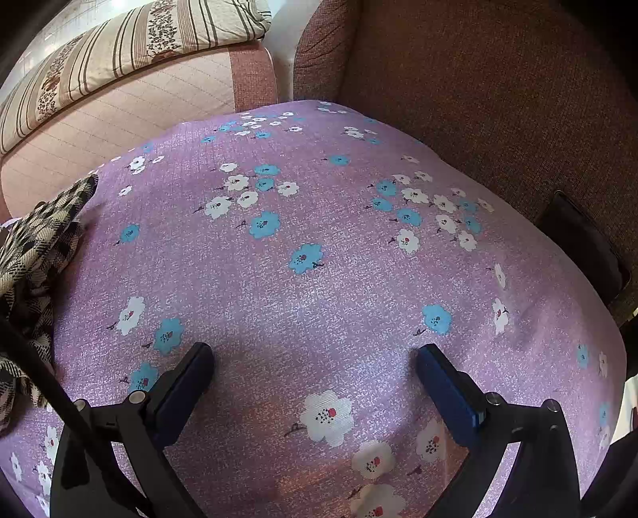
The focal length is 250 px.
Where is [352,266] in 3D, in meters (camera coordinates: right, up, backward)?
(0.023, 0.005, -0.148)

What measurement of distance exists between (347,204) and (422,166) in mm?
138

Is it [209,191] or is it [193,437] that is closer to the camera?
[193,437]

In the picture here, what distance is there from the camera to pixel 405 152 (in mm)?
273

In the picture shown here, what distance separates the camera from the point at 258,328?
121 millimetres

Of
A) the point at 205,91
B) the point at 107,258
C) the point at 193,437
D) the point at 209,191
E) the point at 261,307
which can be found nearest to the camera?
the point at 193,437

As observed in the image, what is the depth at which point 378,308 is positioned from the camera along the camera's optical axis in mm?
129

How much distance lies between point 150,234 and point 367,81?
500 millimetres

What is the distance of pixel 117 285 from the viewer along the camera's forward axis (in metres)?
0.135

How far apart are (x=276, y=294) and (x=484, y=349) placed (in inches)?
4.81

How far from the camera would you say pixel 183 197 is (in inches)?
7.64

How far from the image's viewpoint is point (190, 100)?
347 mm

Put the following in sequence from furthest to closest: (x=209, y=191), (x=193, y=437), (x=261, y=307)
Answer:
1. (x=209, y=191)
2. (x=261, y=307)
3. (x=193, y=437)

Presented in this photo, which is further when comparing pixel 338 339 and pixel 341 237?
pixel 341 237

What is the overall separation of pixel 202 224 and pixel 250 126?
0.766ft

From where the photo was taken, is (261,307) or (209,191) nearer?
(261,307)

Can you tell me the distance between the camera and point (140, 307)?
0.412ft

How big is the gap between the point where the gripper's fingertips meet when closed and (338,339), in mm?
16

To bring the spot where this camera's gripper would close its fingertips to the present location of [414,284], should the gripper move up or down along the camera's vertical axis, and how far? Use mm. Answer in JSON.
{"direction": "up", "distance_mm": 31}

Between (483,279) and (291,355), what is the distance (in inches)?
5.32

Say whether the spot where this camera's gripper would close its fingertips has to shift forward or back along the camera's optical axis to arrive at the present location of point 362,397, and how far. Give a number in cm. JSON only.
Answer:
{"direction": "back", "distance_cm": 3.1}

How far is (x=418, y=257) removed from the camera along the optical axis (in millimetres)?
154

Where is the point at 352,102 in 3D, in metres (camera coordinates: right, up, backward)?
(0.085, 0.391, -0.451)

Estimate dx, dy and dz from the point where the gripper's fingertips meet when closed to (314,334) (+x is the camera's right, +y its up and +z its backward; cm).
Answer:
(-0.1, 0.7, 1.0)

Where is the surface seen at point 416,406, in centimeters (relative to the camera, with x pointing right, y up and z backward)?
(4.6, -6.0, -9.3)

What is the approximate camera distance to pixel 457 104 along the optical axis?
0.259 meters

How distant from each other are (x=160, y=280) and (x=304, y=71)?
0.545m
